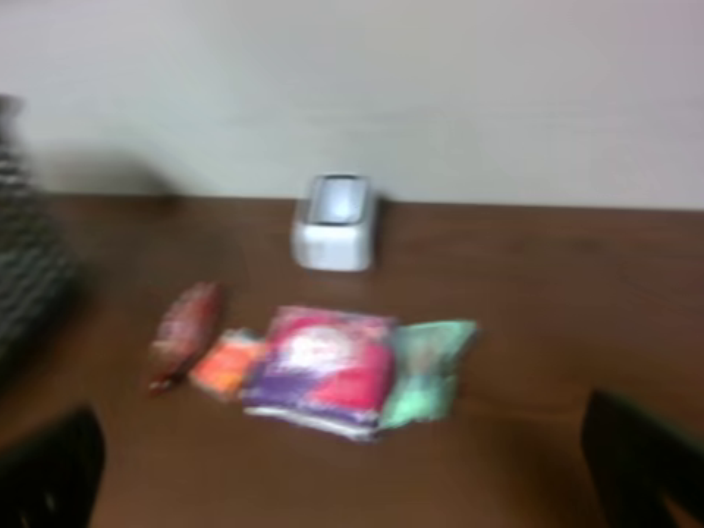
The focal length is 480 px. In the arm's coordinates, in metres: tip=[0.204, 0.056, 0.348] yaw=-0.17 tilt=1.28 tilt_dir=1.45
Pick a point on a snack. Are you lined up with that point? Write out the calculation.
Snack: pixel (431, 342)
Where the gripper would land, going straight down: below the image
Error right in the image ≈ 0.048 m
Error up in the image ≈ 0.262 m
Image right, in the arm's axes = (cos(yaw), sin(yaw)) = (cos(-0.17), sin(-0.17)) = (0.986, -0.169)
Image up, in the arm's axes = (-sin(yaw), cos(yaw)) = (0.169, 0.986)
Move = error right × image right + error up × image up = 0.048 × (0.986, -0.169) + 0.262 × (0.169, 0.986) = (0.092, 0.250) m
Target = tip + move = (0.204, 0.056) + (0.092, 0.250) = (0.296, 0.306) m
Distance to move = √(0.092² + 0.250²) = 0.266 m
Lined up (within 0.02 m)? 0.266 ≥ 0.02, so no
